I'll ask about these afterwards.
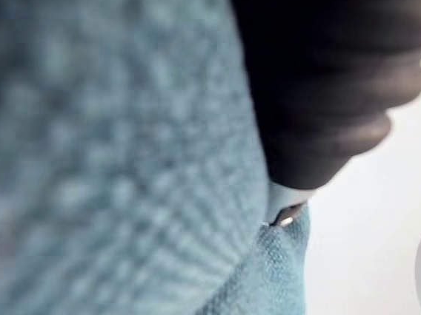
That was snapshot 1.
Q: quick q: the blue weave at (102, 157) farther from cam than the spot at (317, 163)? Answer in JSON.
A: {"result": false}
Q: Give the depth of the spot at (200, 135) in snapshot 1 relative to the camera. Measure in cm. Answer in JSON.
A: {"result_cm": 4.8}
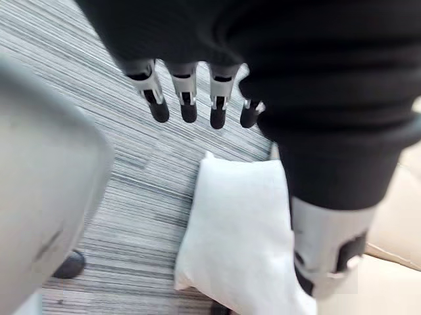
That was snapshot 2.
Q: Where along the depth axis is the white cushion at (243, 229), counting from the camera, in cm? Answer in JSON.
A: {"result_cm": 45.1}
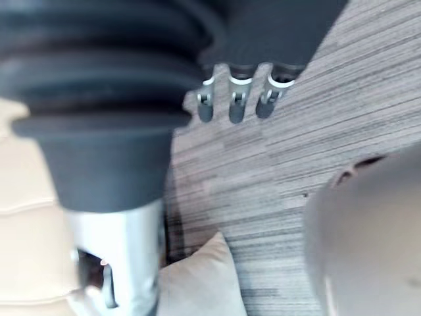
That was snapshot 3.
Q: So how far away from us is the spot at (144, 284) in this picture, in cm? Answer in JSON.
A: {"result_cm": 6.4}
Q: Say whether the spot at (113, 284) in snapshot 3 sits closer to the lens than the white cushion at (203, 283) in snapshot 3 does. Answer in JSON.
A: {"result": true}
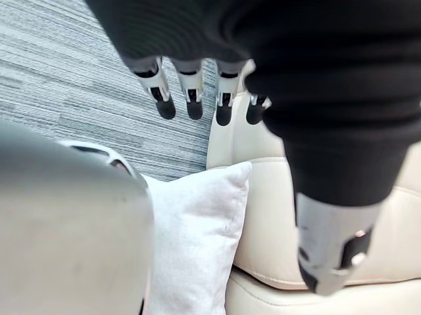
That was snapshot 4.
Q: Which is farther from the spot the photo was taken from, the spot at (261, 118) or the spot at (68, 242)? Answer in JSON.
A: {"result": "spot at (261, 118)"}
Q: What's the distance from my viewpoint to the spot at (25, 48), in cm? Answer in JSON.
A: {"result_cm": 46.2}
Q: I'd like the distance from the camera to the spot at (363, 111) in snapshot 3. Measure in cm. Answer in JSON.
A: {"result_cm": 46.7}
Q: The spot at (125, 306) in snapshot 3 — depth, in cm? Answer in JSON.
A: {"result_cm": 8.5}
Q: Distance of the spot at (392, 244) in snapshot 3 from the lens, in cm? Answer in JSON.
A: {"result_cm": 5.5}
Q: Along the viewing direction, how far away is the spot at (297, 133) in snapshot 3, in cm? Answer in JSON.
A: {"result_cm": 52.8}
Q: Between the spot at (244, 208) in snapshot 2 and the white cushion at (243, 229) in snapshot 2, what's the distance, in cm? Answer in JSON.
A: {"result_cm": 4.9}
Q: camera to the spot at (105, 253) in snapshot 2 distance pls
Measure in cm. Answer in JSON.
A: {"result_cm": 48.3}
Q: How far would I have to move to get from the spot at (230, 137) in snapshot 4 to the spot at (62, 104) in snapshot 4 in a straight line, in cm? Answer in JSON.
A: {"result_cm": 41.9}
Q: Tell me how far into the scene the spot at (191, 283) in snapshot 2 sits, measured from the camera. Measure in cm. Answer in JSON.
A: {"result_cm": 52.9}
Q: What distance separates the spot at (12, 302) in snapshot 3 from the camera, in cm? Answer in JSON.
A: {"result_cm": 37.3}
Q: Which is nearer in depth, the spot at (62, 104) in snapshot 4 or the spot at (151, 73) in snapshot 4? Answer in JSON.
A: {"result": "spot at (151, 73) in snapshot 4"}
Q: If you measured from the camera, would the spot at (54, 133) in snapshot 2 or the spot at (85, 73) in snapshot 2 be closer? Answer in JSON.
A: {"result": "spot at (54, 133) in snapshot 2"}
